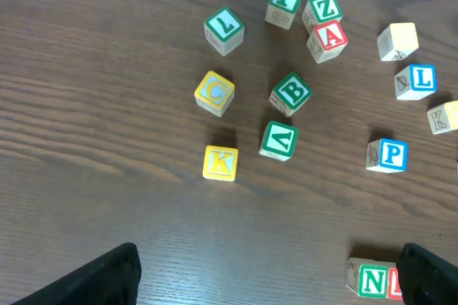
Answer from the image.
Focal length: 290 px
### Measured lengthwise in real life, which is shorter, the yellow-topped cube at pixel (221, 158) or the wooden cube at pixel (397, 40)?
yellow-topped cube

### In the image, is the yellow-topped cube at pixel (221, 158) up or down from the wooden cube at pixel (397, 40)?
down

### Answer right or left: where is the yellow-topped cube at pixel (221, 158) relative to the wooden cube at pixel (397, 40) in the photo?
left

